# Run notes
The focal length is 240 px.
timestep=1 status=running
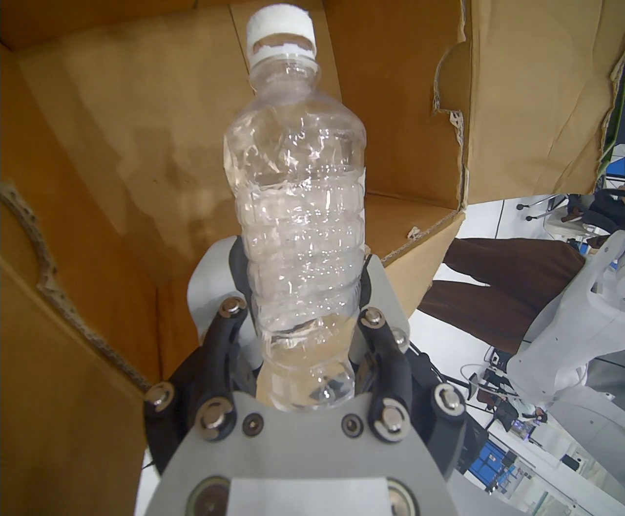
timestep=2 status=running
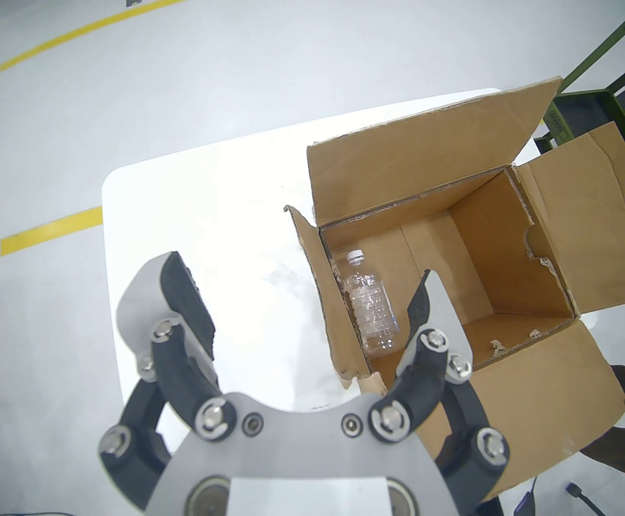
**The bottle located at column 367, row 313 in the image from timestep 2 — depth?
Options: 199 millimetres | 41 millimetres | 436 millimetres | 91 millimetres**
436 millimetres

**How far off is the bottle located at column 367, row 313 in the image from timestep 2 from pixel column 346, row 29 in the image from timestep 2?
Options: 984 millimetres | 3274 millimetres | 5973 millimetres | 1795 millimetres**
1795 millimetres

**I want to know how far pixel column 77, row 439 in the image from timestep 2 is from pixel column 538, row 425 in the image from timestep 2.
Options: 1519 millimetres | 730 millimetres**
1519 millimetres

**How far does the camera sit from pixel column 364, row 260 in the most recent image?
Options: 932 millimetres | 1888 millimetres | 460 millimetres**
460 millimetres

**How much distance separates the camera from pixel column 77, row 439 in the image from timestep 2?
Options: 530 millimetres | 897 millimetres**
897 millimetres

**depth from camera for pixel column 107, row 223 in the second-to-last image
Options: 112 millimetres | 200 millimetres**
200 millimetres

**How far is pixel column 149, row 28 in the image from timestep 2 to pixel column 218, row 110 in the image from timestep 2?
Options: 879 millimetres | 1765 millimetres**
879 millimetres

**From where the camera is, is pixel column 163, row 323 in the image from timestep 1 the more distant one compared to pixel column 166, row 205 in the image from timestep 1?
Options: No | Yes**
No

